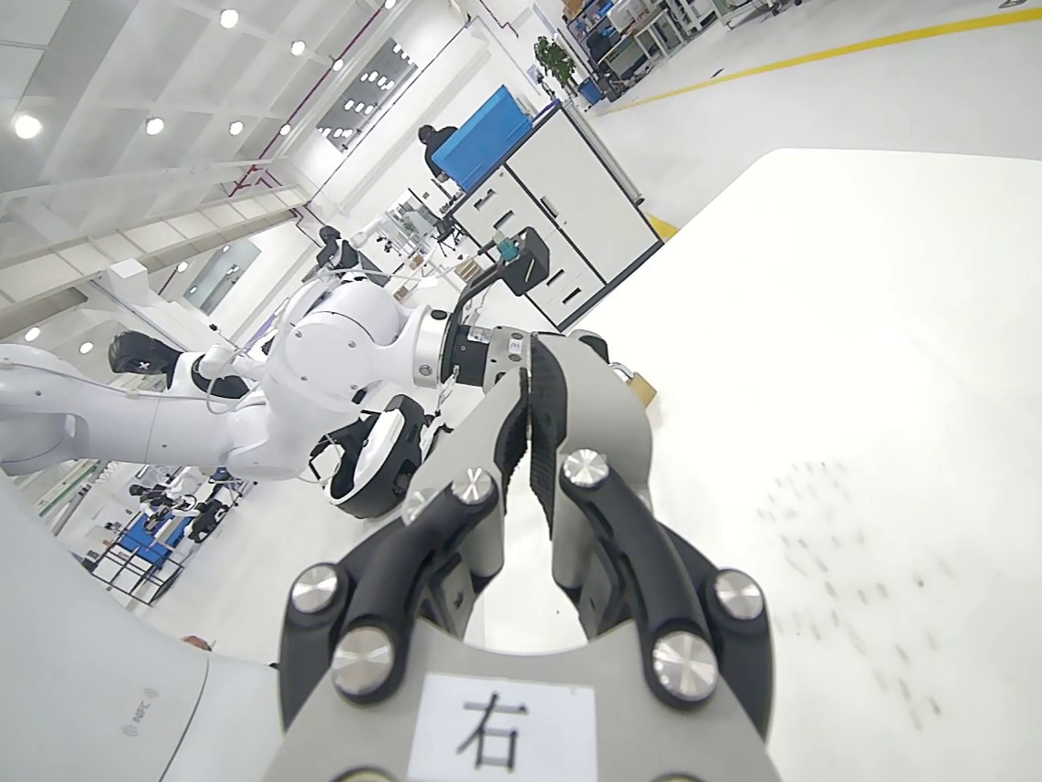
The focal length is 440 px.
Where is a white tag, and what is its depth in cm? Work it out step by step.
Location: (482, 734)
Endpoints: (416, 727), (595, 743)
Size in pixels = sqrt((595 - 416)**2 + (743 - 727)**2) = 180 px
True size ~ 2.2 cm
Distance from the camera = focal length * true size / size in pixels = 440 * 2.2 / 180 = 5.4 cm
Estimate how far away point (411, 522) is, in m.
0.08
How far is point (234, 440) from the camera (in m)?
0.48
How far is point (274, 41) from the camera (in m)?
4.60
